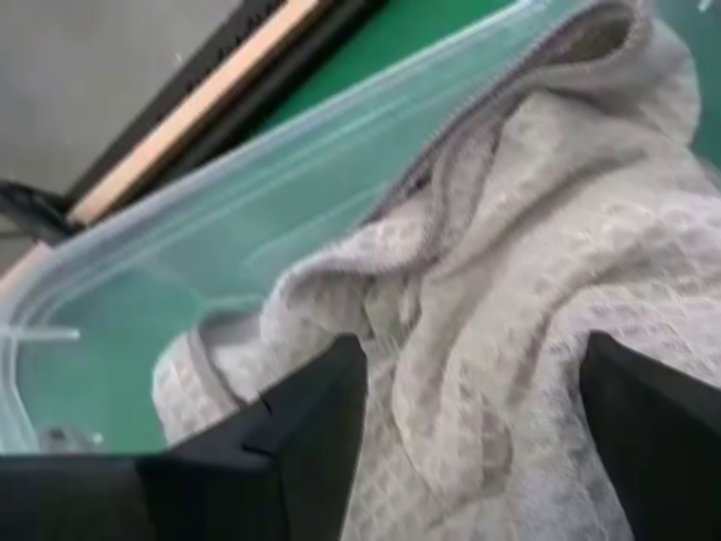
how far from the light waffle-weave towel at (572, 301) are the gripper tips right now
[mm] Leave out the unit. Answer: 29
